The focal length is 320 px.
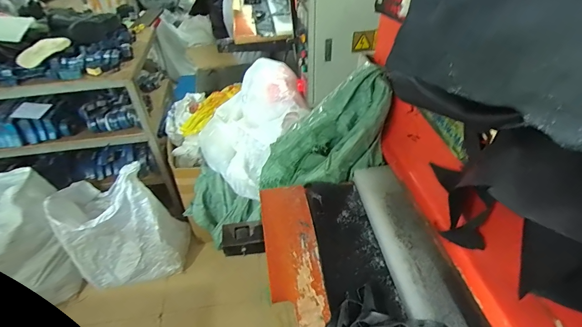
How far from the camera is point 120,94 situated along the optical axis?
137.8 cm

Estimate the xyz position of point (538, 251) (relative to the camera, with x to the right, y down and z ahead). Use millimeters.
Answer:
(253, 90, 327)

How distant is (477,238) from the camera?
502 mm

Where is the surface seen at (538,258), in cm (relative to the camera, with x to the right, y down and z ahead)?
(25.4, 9.8, 32.8)

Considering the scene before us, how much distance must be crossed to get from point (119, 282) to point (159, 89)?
0.927m

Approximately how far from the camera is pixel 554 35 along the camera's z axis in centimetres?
38.3

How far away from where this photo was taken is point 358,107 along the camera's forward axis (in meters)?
0.816

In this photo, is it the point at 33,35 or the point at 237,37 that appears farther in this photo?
the point at 237,37

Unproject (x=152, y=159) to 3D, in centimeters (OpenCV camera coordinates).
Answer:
(-67.9, -2.1, 156.4)

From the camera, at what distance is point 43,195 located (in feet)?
4.111

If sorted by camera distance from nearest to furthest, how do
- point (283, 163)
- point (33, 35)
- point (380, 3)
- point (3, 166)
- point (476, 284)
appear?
point (476, 284), point (380, 3), point (283, 163), point (33, 35), point (3, 166)

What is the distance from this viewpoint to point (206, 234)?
5.704 ft

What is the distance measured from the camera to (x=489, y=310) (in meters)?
0.485

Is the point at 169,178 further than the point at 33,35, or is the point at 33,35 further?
the point at 169,178

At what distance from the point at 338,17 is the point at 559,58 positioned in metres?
0.868

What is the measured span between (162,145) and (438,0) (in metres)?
1.432

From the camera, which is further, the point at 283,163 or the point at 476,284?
the point at 283,163

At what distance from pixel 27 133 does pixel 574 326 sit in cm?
153.4

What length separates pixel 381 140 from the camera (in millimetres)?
775

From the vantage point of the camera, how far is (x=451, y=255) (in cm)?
54.3

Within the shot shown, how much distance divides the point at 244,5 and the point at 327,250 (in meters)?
1.633

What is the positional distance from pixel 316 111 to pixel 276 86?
0.546 metres

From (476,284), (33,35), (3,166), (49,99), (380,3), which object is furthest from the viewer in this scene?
(3,166)
